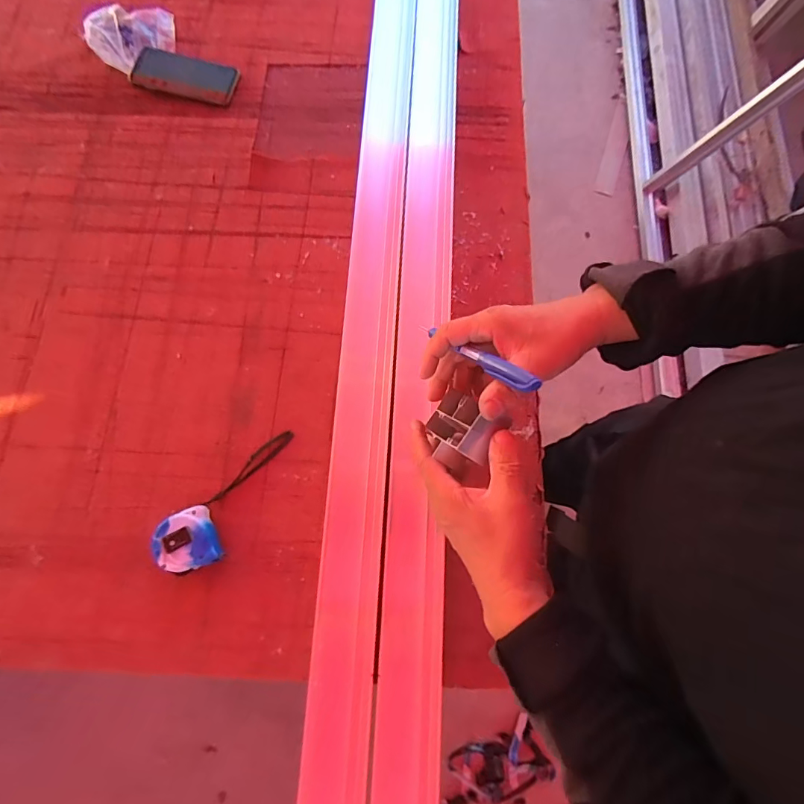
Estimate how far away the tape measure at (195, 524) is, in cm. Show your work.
Edges: (150, 545), (293, 437)
Physical size ≈ 22.1 cm
Size in the image = √((293 - 150)² + (545 - 437)²) = 179 px
Focal length ≈ 440 px
Depth = focal length × physical size / size in the image = 440 × 22.1 / 179 = 54.3 cm
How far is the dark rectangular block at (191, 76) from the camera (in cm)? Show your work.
Edges: (133, 65), (235, 88)
Physical size ≈ 17.5 cm
Size in the image = √((235 - 133)² + (88 - 65)²) = 105 px
Depth = focal length × physical size / size in the image = 440 × 17.5 / 105 = 73.3 cm
